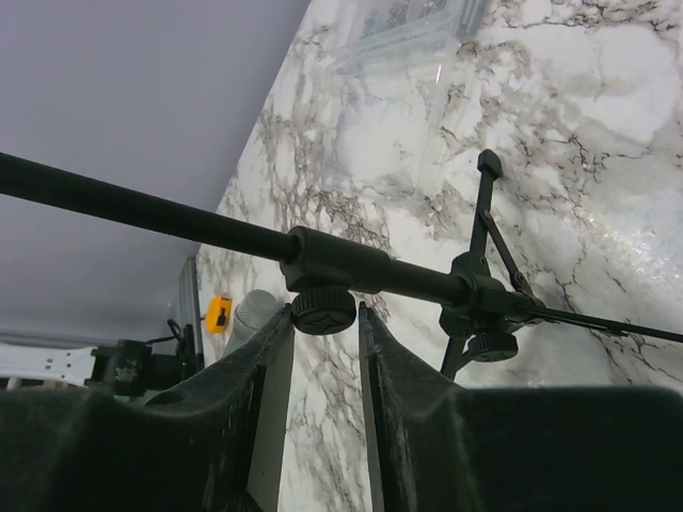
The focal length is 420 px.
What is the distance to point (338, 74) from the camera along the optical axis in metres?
0.519

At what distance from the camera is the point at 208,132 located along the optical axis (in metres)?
0.784

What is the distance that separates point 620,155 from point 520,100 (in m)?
0.085

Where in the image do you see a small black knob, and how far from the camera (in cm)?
(323, 309), 13.4 cm

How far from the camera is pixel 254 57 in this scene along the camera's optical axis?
731mm

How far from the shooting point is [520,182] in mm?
266

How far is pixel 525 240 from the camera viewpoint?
253 millimetres

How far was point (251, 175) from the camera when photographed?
27.98 inches

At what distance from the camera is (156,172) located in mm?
800

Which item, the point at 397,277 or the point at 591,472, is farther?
the point at 397,277

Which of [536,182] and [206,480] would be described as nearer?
[206,480]

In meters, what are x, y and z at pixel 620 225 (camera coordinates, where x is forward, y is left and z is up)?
(0.210, -0.140, 0.017)

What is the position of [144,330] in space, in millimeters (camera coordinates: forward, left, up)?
(1029, 494, -177)

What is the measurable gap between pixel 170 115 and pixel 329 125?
389mm

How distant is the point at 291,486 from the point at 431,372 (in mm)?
379

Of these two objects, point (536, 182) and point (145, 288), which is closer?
point (536, 182)

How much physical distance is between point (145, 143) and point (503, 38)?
66.4 centimetres

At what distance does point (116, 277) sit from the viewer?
36.06 inches
